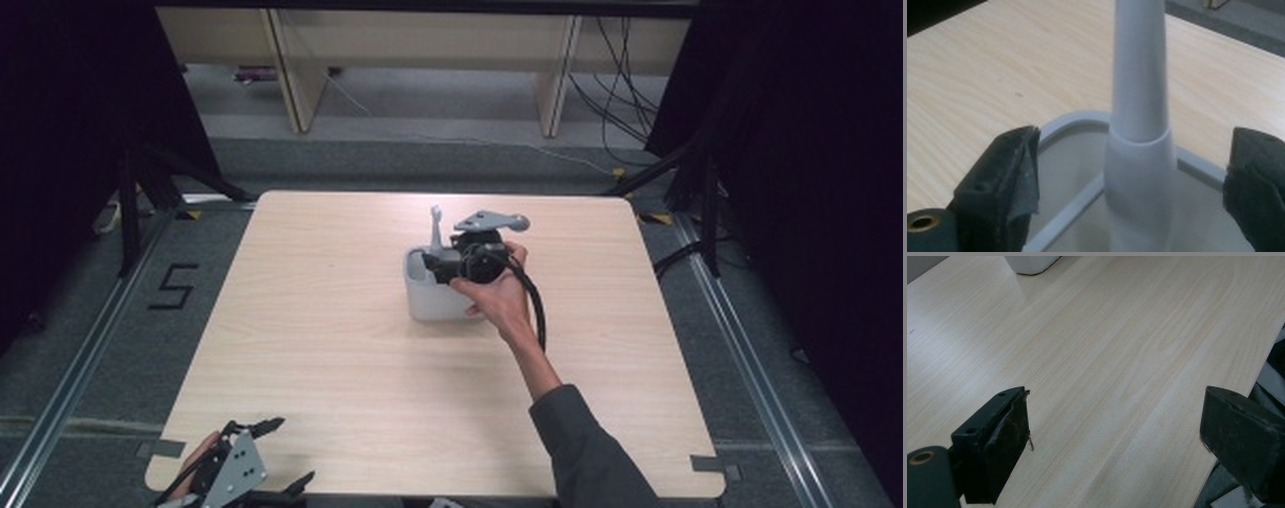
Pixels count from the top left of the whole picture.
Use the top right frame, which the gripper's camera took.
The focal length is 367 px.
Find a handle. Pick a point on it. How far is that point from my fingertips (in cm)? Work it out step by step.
Where the fingertips would meet: at (1128, 149), depth ≈ 11.2 cm
Handle: at (1139, 135), depth ≈ 9.5 cm
Ahead = object depth − fingertip depth = 9.5 − 11.2 = -1.7 cm
Right of the fingertips ≈ 0.2 cm
Down from the fingertips ≈ -0.5 cm
Straight-line distance = √(ahead² + right² + down²) = √((-1.7)² + 0.2² + (-0.5)²) = 1.8 cm
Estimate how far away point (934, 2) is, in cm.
71.3
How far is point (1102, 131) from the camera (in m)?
0.160
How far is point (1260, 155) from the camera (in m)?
0.084
